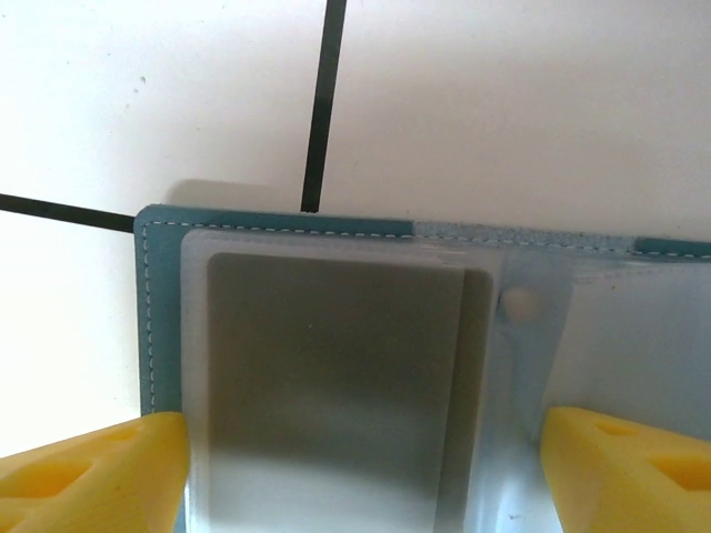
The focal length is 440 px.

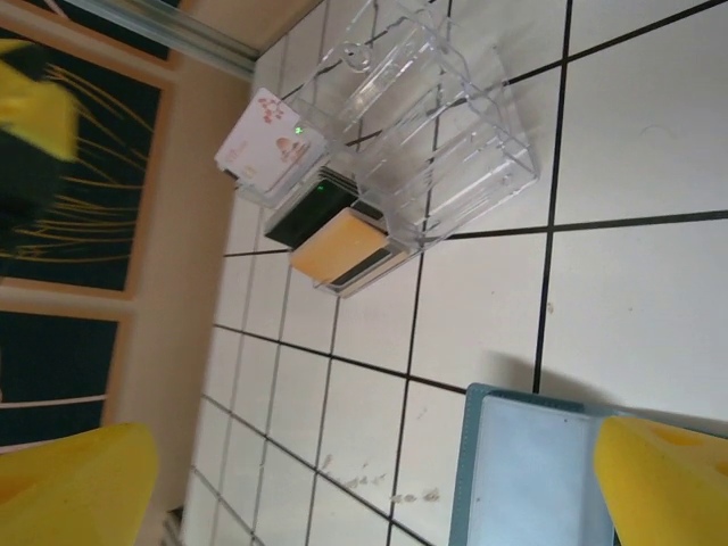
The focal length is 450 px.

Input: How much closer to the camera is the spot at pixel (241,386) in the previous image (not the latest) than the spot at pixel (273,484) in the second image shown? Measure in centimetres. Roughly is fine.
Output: 35
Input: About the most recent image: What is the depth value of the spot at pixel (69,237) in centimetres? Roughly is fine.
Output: 60
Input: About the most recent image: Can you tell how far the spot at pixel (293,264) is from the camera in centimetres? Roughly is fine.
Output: 37
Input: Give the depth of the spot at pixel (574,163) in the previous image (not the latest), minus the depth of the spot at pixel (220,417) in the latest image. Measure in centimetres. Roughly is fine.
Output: -49
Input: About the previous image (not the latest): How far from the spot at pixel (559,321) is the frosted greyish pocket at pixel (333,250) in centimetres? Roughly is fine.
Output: 5
